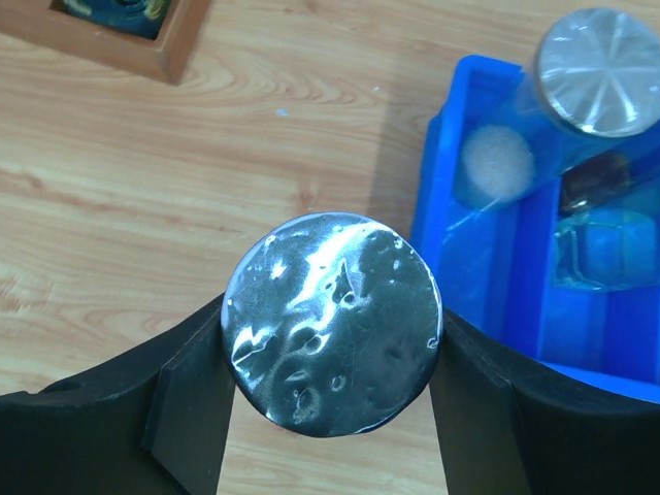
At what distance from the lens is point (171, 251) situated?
343 mm

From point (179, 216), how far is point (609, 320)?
0.347 meters

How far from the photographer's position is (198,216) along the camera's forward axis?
34.9 cm

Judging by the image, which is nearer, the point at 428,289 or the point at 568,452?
the point at 568,452

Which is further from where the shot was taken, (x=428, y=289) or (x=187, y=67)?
(x=187, y=67)

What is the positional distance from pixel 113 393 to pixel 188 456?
35 mm

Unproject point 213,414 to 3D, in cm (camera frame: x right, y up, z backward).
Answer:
(-3.0, -4.3, -11.4)

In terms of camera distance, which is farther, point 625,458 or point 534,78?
point 534,78

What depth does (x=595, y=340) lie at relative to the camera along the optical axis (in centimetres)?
34.7

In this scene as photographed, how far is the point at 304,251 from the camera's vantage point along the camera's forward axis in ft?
0.369

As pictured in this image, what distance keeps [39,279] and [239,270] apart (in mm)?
294

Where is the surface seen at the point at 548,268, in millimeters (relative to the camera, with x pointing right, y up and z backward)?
(146, -14, -295)

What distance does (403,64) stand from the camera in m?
0.383

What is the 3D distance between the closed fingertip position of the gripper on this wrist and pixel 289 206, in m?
0.215

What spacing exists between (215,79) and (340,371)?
326 millimetres

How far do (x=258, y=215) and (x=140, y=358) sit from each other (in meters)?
0.267

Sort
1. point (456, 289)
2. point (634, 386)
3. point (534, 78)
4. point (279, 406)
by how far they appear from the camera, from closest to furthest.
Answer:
1. point (279, 406)
2. point (534, 78)
3. point (634, 386)
4. point (456, 289)

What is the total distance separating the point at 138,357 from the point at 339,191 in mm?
281

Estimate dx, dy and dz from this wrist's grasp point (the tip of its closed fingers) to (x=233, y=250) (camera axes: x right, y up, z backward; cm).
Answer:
(-7.6, 1.8, -19.7)

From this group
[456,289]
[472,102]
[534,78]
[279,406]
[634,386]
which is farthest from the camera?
[456,289]

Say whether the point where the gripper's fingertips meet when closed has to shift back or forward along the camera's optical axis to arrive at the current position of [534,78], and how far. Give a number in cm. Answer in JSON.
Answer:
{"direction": "forward", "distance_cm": 6.7}

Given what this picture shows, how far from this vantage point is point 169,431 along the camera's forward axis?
84 mm

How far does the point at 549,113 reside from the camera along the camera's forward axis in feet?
0.709

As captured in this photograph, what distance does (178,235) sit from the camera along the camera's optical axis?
34.5 cm

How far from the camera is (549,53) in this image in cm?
21.3

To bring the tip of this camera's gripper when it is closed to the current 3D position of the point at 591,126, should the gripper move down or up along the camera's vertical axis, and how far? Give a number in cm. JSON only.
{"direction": "up", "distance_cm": 7.7}

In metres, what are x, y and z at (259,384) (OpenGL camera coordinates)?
(-0.017, -0.034, -0.109)
